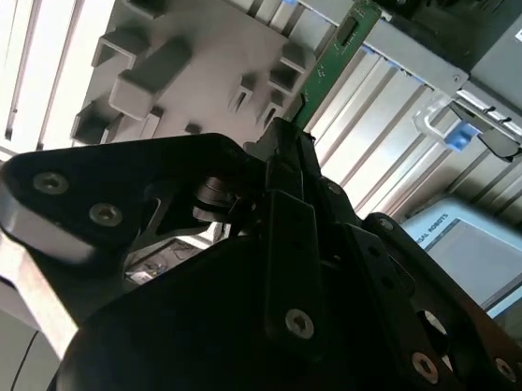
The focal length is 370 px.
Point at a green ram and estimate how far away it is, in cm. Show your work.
Location: (326, 73)
Endpoints: (295, 124), (371, 2)
Apparent size = sqrt((371 - 295)^2 + (124 - 2)^2) = 144 px
Real size: about 6.0 cm
Distance from the camera = focal length * real size / apparent size = 370 * 6.0 / 144 = 15.4 cm
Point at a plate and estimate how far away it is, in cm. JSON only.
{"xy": [200, 53], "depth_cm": 39.0}
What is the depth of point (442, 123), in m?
0.27
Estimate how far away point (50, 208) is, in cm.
7.0
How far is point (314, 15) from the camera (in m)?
0.37
